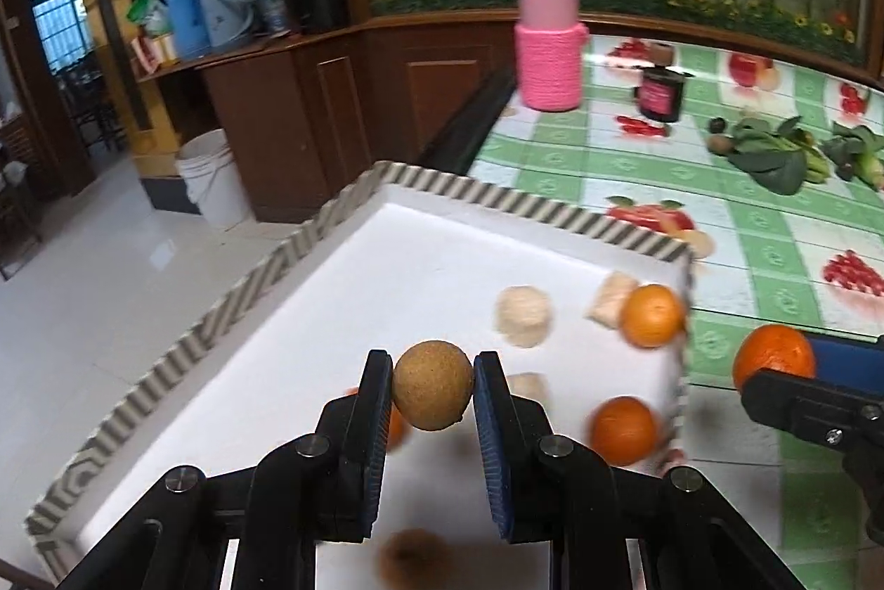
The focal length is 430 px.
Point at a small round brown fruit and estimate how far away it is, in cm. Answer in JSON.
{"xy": [433, 385], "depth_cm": 10.8}
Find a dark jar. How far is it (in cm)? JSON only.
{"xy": [659, 93], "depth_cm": 42.3}
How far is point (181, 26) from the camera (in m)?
1.228
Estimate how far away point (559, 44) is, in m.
0.417
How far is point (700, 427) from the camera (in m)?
0.178
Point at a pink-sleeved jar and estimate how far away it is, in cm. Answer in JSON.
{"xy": [549, 46], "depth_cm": 42.2}
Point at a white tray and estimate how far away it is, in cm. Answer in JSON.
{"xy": [366, 254], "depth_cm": 28.7}
